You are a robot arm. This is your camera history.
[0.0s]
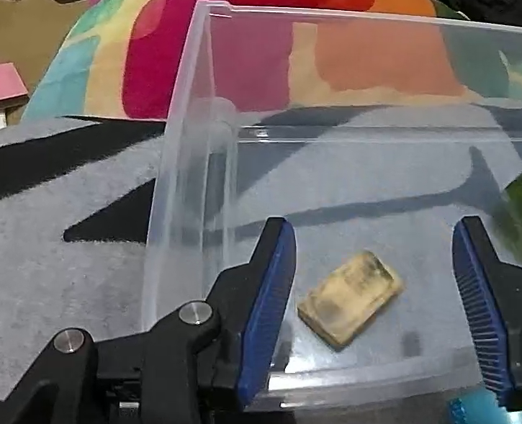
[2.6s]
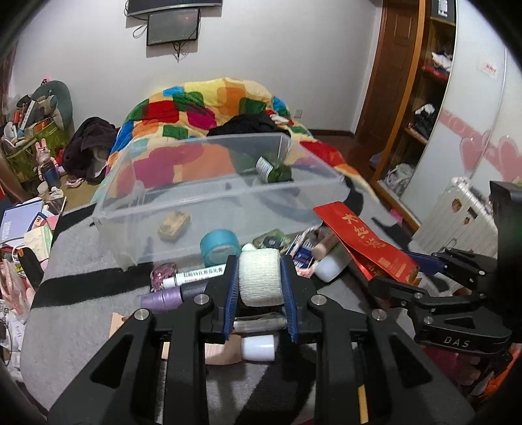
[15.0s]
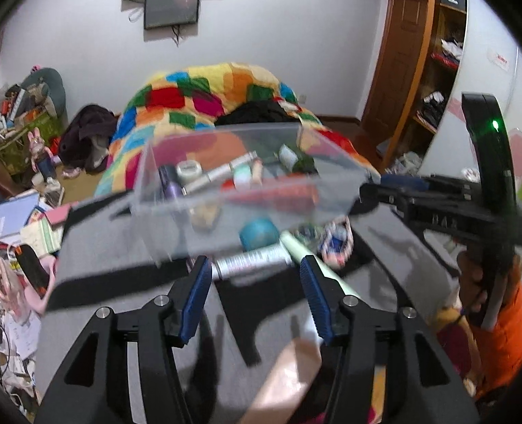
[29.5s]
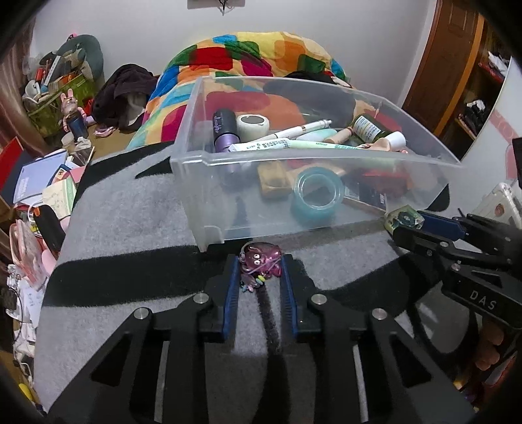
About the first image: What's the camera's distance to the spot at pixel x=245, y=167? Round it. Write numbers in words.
twenty-three centimetres
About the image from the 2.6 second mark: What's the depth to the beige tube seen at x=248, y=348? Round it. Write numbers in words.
twelve centimetres
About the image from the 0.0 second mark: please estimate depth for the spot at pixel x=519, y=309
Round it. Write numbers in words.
seven centimetres
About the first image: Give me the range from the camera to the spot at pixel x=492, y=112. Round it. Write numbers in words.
twenty-three centimetres
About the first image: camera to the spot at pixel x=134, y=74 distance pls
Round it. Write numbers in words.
thirty-five centimetres
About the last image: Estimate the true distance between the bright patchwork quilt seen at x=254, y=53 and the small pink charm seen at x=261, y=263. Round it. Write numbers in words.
eighty-one centimetres
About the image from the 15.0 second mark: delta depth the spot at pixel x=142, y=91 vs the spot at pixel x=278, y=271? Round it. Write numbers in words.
forty-four centimetres
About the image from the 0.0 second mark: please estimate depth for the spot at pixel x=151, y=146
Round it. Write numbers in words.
twenty-three centimetres
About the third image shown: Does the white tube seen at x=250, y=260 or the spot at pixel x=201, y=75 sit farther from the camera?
the spot at pixel x=201, y=75
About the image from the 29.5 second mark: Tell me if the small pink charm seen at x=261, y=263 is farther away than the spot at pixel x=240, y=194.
yep
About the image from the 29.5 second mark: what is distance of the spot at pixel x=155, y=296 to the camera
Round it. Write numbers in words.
eleven centimetres
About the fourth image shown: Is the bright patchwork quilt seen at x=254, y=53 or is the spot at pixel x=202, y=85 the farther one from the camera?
the bright patchwork quilt seen at x=254, y=53
